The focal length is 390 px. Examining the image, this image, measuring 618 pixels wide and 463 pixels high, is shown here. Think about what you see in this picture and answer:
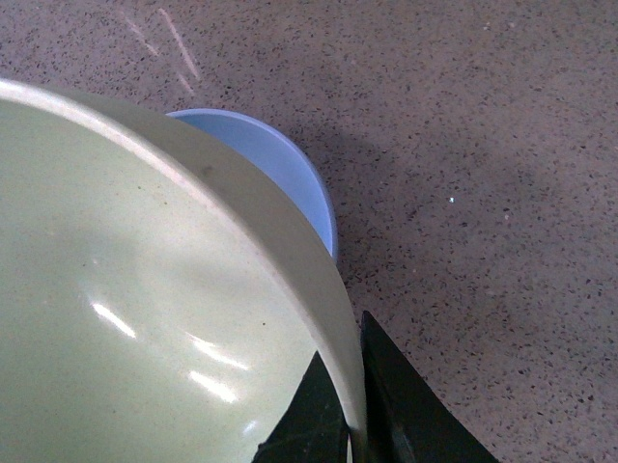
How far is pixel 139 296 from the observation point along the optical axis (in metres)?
0.138

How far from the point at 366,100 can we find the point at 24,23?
0.822 feet

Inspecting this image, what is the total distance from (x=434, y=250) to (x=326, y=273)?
15.3cm

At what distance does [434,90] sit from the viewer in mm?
237

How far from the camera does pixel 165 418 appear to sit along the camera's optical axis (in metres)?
0.136

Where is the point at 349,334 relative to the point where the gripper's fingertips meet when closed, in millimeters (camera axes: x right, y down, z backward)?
(0, -3, 22)

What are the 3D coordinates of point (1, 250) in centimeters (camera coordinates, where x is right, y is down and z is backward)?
(-9.8, 0.4, -12.1)

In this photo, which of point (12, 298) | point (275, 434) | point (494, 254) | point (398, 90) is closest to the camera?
point (275, 434)

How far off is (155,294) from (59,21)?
251mm

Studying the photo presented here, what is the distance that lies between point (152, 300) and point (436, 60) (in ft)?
0.711

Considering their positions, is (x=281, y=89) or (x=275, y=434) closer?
(x=275, y=434)

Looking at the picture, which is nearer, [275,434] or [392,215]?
[275,434]

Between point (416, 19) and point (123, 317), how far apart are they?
24.2 cm

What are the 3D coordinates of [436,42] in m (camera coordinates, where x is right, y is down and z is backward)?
(0.081, -0.123, -0.242)

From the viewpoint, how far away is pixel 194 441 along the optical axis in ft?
0.437

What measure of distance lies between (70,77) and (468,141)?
10.51 inches

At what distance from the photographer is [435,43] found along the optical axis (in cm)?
24.2

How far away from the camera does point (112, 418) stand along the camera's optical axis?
0.135 m

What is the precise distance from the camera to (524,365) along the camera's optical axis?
0.679 feet

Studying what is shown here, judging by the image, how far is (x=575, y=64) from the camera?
0.231 m

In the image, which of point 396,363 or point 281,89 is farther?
point 281,89

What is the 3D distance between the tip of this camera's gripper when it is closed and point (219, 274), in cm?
4.6

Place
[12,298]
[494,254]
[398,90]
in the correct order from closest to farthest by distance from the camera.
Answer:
[12,298], [494,254], [398,90]

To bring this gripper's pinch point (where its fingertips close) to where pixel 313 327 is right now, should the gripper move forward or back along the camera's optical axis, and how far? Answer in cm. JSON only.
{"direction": "back", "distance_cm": 3.7}

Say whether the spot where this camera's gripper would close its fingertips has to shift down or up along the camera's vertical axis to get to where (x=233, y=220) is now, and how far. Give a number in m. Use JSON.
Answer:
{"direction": "up", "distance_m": 0.025}

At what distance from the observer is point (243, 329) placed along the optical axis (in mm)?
129

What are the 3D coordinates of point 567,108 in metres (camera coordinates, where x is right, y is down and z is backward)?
(0.154, -0.076, -0.227)
